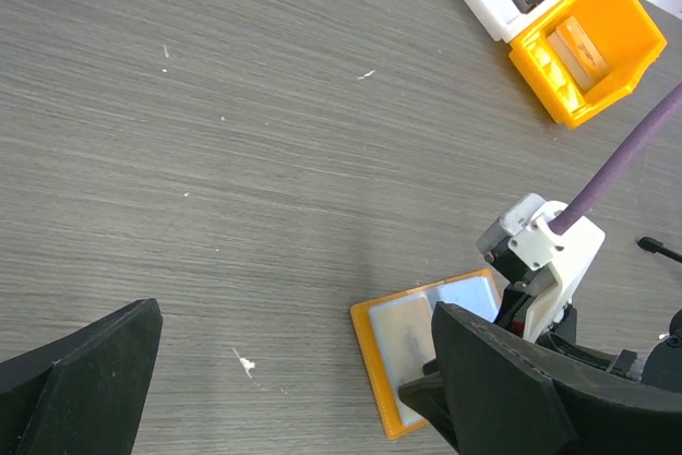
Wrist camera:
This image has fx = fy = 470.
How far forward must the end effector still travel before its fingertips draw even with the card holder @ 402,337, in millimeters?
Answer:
Approximately 105 millimeters.
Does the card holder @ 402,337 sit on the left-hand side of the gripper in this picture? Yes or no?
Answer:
No.
